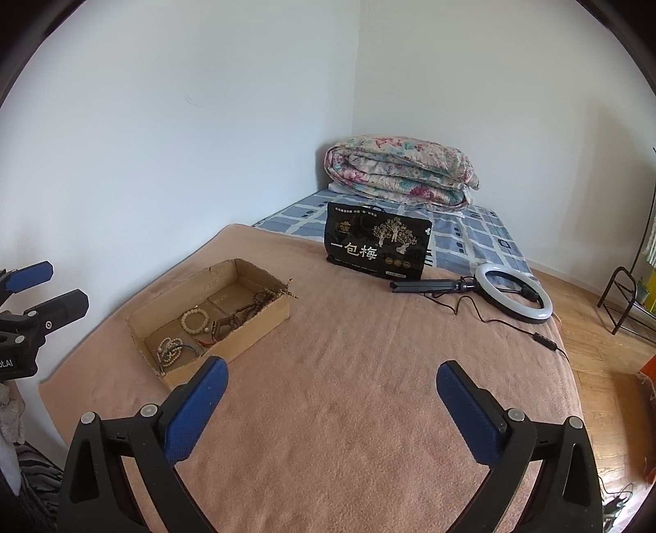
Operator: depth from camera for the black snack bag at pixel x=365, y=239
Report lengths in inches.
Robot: about 21.9 in
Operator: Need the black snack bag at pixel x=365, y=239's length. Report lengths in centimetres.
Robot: about 23.6 cm
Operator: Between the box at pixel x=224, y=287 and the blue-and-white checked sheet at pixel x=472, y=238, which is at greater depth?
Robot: the blue-and-white checked sheet
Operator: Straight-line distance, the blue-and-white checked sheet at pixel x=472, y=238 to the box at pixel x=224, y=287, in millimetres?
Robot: about 900 mm
